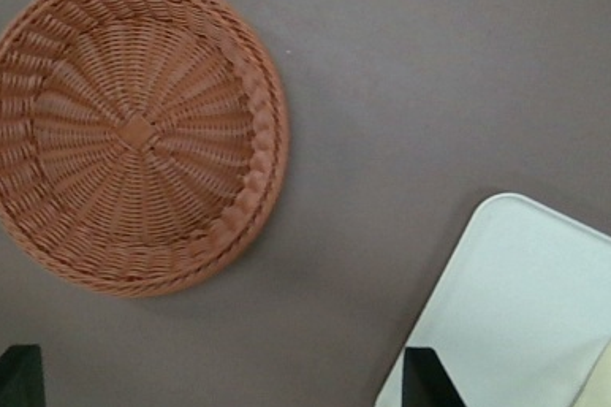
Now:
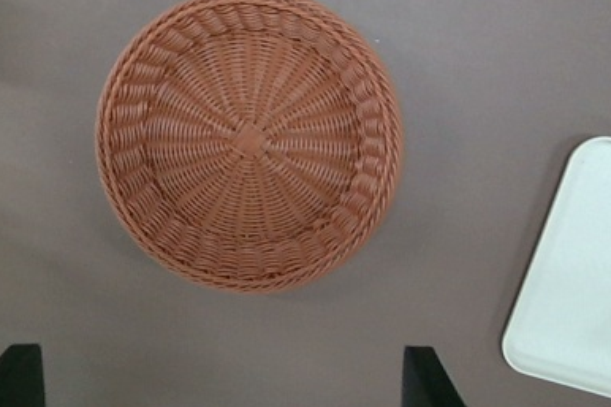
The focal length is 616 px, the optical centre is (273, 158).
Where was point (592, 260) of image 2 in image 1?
[487, 329]
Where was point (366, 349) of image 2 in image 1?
[229, 383]
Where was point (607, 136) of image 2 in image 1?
[519, 195]
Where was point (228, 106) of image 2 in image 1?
[122, 94]
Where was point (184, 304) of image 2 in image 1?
[47, 298]
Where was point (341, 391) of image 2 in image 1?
out of view
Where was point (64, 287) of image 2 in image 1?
out of view
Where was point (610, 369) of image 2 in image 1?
out of view
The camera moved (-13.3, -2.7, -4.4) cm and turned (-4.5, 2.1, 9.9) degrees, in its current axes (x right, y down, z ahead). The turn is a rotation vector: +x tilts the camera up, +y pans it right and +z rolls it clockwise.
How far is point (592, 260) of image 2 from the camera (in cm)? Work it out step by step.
Same point in image 1: (487, 329)
Lens distortion: small
Without the rotation = (487, 329) rotated by (4.5, -2.1, -9.9) degrees = (480, 240)
Shift in x = 480 − 592 = -112 px
Pixels from centre = 480 − 273 = 207 px
Depth = (focal length × move right − pixels from centre × move ahead) ÷ shift = (616 × (-13.3) − 207 × (-4.4)) ÷ (-112) = (-8192.8 − (-910.8)) ÷ (-112) = -7282 ÷ (-112) = 65.0 cm
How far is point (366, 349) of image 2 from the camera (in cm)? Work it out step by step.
Same point in image 1: (229, 383)
Lens distortion: small
Without the rotation = (229, 383) rotated by (4.5, -2.1, -9.9) degrees = (242, 336)
Shift in x = 242 − 366 = -124 px
Pixels from centre = 242 − 273 = -31 px
Depth = (focal length × move right − pixels from centre × move ahead) ÷ shift = (616 × (-13.3) − (-31) × (-4.4)) ÷ (-124) = (-8192.8 − 136.4) ÷ (-124) = -8329.2 ÷ (-124) = 67.2 cm
